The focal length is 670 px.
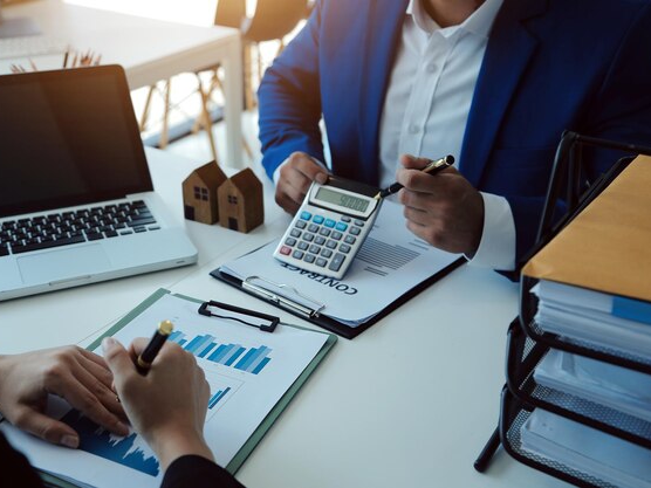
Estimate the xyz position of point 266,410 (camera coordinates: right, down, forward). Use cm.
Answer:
(-7, 19, 77)

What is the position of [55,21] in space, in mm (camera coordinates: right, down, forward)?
(-943, -777, 2312)

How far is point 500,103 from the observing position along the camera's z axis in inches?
49.4

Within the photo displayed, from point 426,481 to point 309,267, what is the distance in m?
0.42

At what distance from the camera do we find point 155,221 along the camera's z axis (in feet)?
3.71

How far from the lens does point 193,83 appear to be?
4371 millimetres

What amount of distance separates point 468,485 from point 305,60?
1077 millimetres

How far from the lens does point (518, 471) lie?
0.73 metres

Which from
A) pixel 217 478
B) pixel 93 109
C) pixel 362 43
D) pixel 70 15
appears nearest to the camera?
pixel 217 478

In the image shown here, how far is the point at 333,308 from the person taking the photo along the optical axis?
0.96m

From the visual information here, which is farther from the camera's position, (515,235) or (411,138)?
(411,138)

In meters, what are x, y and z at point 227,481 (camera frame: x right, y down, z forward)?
(-0.09, 0.22, 0.61)

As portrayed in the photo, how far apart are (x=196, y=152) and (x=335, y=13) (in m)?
2.34

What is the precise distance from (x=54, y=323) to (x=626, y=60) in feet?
3.39

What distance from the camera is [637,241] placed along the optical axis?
0.60 m

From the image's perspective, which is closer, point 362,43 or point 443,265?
point 443,265

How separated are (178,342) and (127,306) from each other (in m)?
0.15

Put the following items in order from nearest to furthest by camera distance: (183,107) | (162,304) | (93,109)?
(162,304), (93,109), (183,107)

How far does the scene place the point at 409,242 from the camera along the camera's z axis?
3.73 feet

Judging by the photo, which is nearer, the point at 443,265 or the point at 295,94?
the point at 443,265

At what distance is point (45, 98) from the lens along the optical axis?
1.10 meters

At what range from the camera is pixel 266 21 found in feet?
10.5

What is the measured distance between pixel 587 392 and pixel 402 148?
896 millimetres
